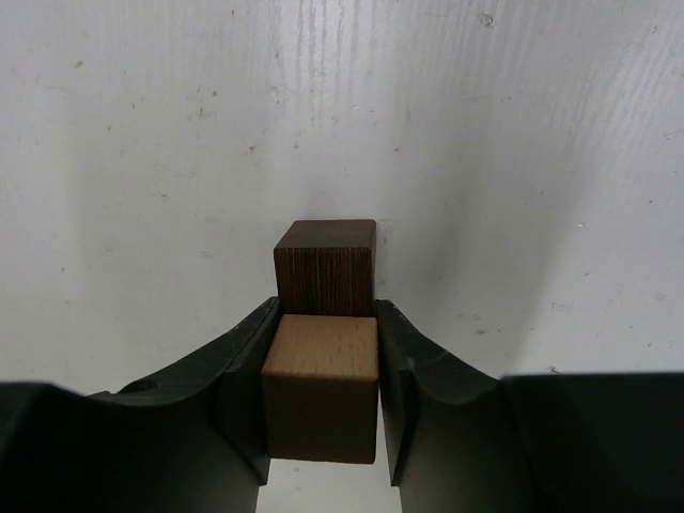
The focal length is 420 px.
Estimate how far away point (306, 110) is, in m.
0.134
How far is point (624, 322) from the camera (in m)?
0.150
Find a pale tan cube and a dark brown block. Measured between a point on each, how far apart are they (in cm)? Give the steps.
Pale tan cube: at (321, 387), depth ≈ 10.3 cm
Dark brown block: at (325, 267), depth ≈ 12.3 cm
Difference in the image plane ≈ 2.9 cm
Depth difference = 12.3 − 10.3 = 2.0 cm
Distance = √(difference in the image plane² + depth difference²) = √(2.9² + 2.0²) = 3.5 cm
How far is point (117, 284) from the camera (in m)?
0.169
